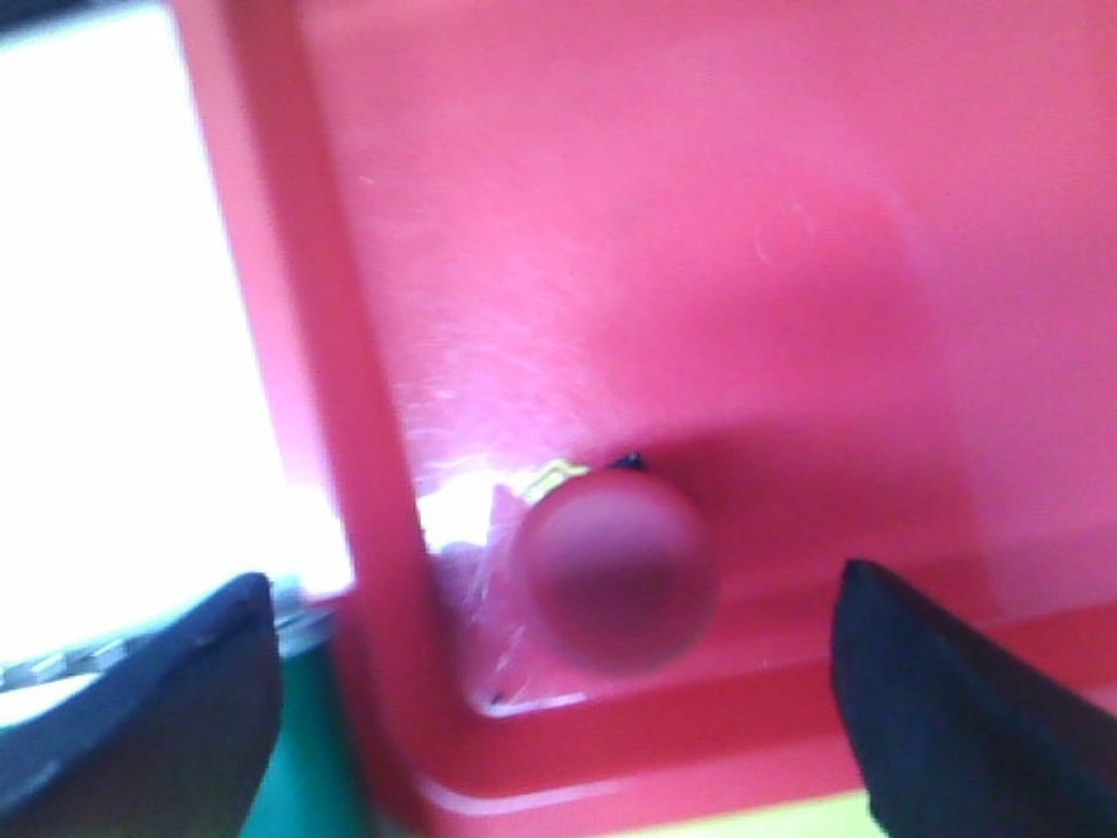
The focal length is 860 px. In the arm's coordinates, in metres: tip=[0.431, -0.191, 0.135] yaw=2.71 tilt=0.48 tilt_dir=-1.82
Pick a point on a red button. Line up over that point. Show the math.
Red button: at (616, 573)
Where the gripper would land: (593, 600)
Offset right in the picture ~ 0.004 m
Offset up in the picture ~ 0.005 m
Picture right, in the arm's axes = (cos(yaw), sin(yaw)) = (cos(2.71), sin(2.71)) = (-0.908, 0.418)
Picture up, in the arm's axes = (-sin(yaw), cos(yaw)) = (-0.418, -0.908)
Move = offset right * picture right + offset up * picture up = 0.004 * (-0.908, 0.418) + 0.005 * (-0.418, -0.908) = (-0.006, -0.003) m
Goal = tip + move = (0.431, -0.191) + (-0.006, -0.003) = (0.425, -0.194) m
Distance to move = sqrt((-0.006)**2 + (-0.003)**2) = 0.007 m
Already lined up (within 0.02 m)? 0.007 < 0.02, so yes
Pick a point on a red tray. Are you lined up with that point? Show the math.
Red tray: at (698, 227)
Where the gripper would land: (593, 600)
Offset right in the picture ~ 0.025 m
Offset up in the picture ~ 0.089 m
Picture right, in the arm's axes = (cos(yaw), sin(yaw)) = (cos(2.71), sin(2.71)) = (-0.908, 0.418)
Picture up, in the arm's axes = (-sin(yaw), cos(yaw)) = (-0.418, -0.908)
Move = offset right * picture right + offset up * picture up = 0.025 * (-0.908, 0.418) + 0.089 * (-0.418, -0.908) = (-0.060, -0.070) m
Goal = tip + move = (0.431, -0.191) + (-0.060, -0.070) = (0.371, -0.261) m
Distance to move = sqrt((-0.060)**2 + (-0.070)**2) = 0.092 m
Lined up (within 0.02 m)? 0.092 >= 0.02, so no
